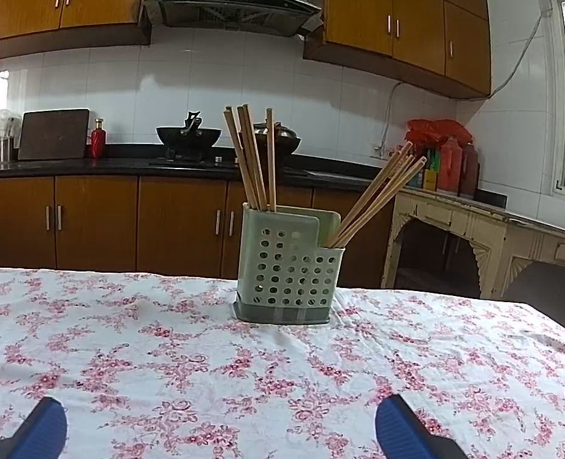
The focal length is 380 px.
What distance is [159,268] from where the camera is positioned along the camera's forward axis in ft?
5.21

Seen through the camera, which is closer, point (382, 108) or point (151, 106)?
point (151, 106)

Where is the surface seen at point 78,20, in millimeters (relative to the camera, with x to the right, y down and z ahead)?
(-922, -1087, 1451)

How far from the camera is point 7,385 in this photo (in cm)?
24.6

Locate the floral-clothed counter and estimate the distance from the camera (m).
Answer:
(163, 388), 0.299 m

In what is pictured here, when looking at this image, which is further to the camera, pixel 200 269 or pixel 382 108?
pixel 382 108

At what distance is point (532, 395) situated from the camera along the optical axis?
1.187 ft

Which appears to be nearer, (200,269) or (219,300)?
(219,300)

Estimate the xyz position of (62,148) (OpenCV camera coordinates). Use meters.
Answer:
(-1.193, -0.502, 1.814)

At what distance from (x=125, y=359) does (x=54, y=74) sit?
2.14m

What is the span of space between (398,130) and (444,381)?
7.112 feet

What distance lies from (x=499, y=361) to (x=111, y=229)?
1.50m

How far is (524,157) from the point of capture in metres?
1.76

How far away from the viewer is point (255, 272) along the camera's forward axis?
457mm

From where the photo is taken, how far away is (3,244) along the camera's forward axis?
4.538ft

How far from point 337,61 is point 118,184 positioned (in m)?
1.43

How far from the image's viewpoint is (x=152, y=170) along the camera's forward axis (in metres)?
1.50

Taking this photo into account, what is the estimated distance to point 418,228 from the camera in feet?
5.82
